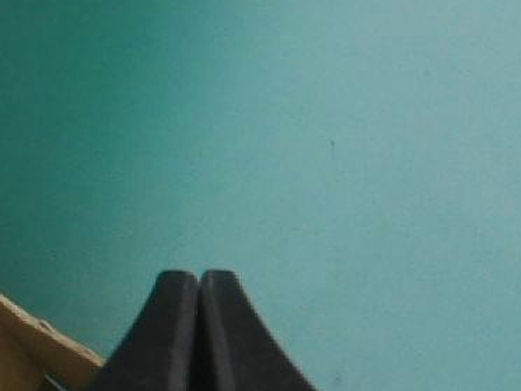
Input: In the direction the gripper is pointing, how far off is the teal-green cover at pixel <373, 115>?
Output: 34.3 cm
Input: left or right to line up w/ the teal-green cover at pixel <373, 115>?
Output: Right
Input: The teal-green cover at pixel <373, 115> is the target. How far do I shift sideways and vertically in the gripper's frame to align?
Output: Right: 12.3 cm and down: 7.9 cm
